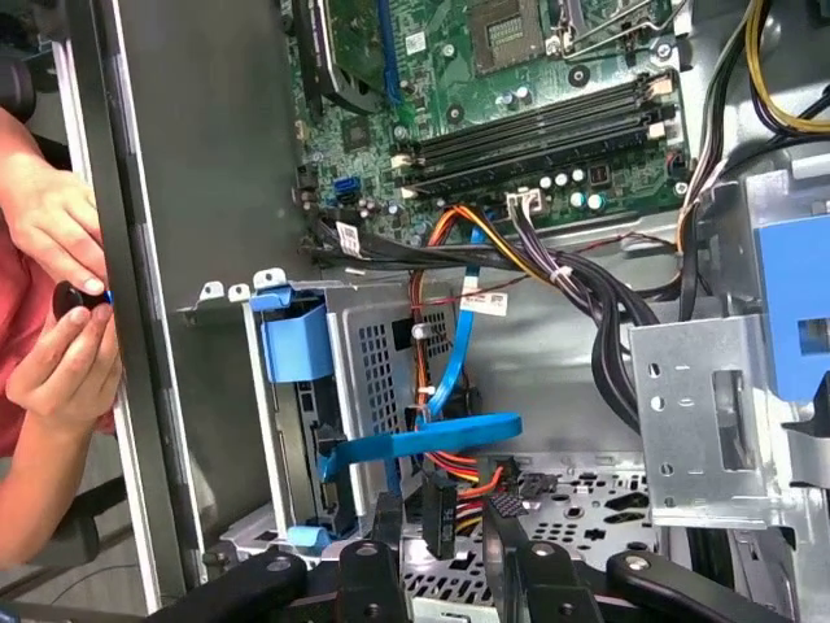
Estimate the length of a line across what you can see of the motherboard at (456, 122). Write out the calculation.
Physical size ~ 24.8 cm
Edges: (296, 122), (682, 122)
Apparent size = 682 - 296 = 386 px
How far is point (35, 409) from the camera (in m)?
0.46
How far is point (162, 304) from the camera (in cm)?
23.3
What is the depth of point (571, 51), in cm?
28.8
